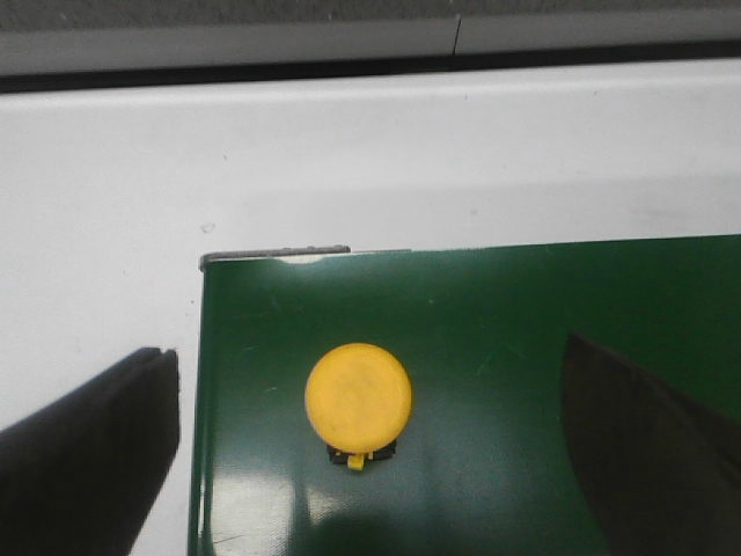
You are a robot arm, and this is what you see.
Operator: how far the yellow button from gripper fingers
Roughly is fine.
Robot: 11 centimetres
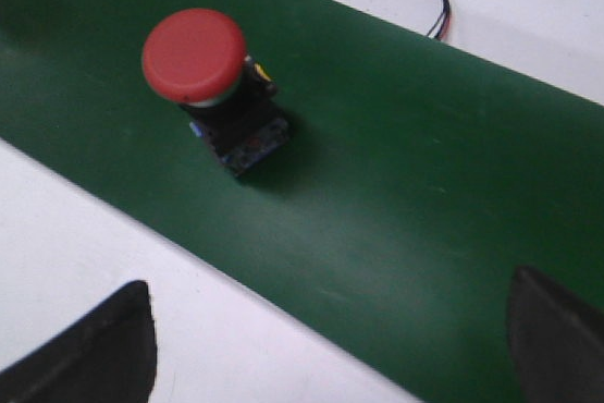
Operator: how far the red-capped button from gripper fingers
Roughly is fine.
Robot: 11 centimetres
